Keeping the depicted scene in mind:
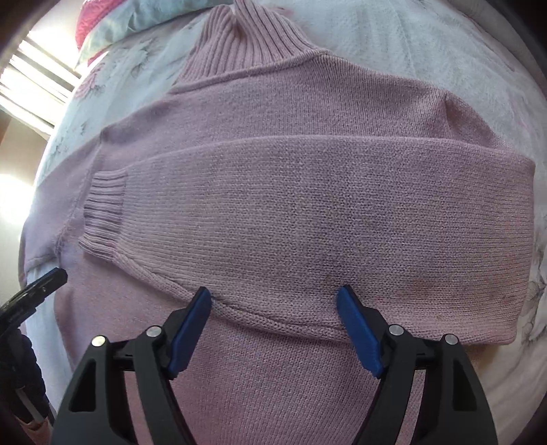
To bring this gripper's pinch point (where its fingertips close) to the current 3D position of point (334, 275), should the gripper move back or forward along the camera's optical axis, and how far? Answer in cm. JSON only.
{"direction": "back", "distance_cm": 2.0}

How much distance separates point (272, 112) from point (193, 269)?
122 mm

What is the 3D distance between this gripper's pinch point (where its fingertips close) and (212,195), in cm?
7.4

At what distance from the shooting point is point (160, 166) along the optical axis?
151mm

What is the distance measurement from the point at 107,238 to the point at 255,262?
0.150m

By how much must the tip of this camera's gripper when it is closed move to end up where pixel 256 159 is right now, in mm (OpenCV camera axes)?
(-12, -84, 0)

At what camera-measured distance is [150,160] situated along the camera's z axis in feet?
0.510

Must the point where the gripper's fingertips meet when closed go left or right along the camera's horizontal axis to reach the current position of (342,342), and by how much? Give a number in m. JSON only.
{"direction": "right", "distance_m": 0.037}

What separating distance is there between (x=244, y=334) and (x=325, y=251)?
0.069 metres

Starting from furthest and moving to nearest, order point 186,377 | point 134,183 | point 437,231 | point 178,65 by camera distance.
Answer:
point 178,65
point 134,183
point 186,377
point 437,231

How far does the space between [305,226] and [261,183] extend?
3.8 centimetres

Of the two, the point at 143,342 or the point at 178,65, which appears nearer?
the point at 143,342

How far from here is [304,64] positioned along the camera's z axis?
124mm

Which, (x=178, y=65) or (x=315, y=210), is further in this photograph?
(x=178, y=65)

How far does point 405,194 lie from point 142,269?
0.189 meters

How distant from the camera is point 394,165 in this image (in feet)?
0.355

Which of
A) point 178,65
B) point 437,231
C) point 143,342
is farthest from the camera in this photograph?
point 178,65

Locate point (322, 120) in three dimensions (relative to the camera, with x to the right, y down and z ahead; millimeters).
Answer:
(33, -76, 125)

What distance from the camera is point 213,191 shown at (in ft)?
0.439

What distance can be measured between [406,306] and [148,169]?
0.215 m

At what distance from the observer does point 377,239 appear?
0.348 feet

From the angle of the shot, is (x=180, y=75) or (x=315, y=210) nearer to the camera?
(x=315, y=210)

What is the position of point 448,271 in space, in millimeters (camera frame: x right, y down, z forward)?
(104, 23, 92)

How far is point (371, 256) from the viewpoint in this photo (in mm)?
106

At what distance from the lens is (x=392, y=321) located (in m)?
0.097

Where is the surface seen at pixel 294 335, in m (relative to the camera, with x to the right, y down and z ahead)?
(0.011, 0.058, 0.108)

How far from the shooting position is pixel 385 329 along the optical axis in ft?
0.237
